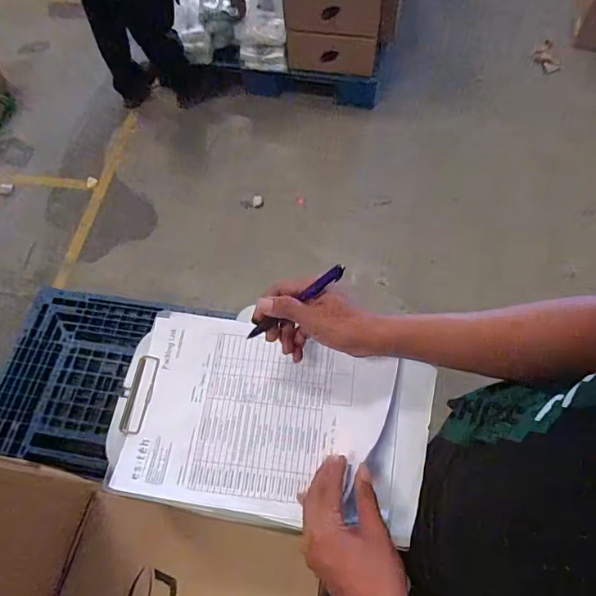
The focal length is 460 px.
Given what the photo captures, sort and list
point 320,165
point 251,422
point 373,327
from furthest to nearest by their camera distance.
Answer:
point 320,165 → point 251,422 → point 373,327

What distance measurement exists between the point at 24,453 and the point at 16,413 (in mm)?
132

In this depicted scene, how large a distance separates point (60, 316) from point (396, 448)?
1.338 meters

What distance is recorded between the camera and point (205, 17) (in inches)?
80.15

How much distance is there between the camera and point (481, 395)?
0.485 m

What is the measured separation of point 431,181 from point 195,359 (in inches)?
64.74

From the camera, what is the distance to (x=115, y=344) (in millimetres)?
1470

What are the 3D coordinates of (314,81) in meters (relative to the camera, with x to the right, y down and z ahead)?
(0.075, -0.973, 2.052)

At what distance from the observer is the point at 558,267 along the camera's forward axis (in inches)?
70.63

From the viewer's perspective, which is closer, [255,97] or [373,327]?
[373,327]

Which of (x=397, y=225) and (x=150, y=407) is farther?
(x=397, y=225)

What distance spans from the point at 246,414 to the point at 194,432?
2.49 inches

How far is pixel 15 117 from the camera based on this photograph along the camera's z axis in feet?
6.814

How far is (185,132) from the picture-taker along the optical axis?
79.69 inches

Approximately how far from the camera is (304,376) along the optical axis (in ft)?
1.826

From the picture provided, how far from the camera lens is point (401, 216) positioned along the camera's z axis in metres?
1.780

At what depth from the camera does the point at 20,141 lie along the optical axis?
2089 millimetres

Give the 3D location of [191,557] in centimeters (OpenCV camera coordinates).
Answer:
(-15.6, 37.9, 66.7)

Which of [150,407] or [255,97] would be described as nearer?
[150,407]

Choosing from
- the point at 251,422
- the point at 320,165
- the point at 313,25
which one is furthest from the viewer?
the point at 320,165

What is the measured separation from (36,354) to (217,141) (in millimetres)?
1156

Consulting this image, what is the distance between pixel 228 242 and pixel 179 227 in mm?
216

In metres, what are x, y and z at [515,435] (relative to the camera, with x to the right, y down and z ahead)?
(0.182, 0.115, 0.382)
